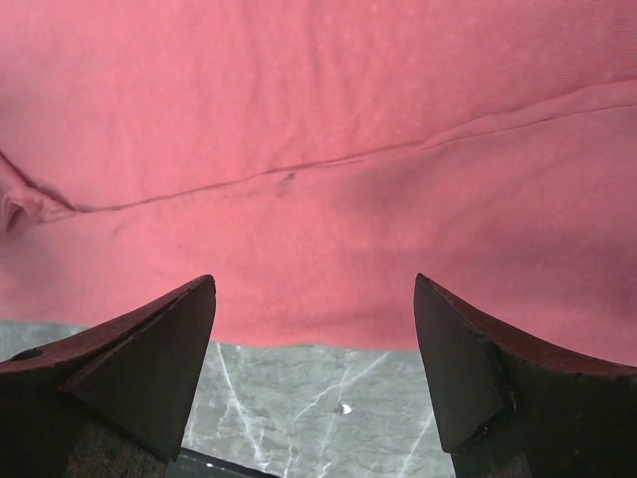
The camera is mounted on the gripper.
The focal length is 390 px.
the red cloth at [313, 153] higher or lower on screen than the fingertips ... higher
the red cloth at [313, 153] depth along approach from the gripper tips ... 8.6 centimetres
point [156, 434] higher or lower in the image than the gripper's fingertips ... lower
